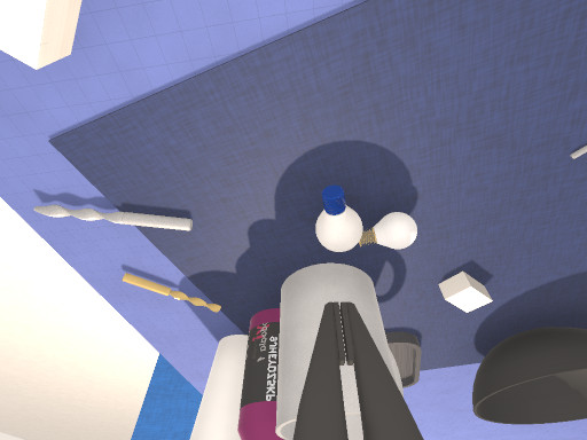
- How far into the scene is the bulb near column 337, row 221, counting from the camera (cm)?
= 18.5
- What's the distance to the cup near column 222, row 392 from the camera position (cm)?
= 28.7
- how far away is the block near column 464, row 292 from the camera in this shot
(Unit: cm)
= 25.3
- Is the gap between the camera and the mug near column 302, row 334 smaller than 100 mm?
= nope
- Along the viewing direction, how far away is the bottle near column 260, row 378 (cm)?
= 25.2
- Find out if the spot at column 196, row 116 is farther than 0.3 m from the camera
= nope
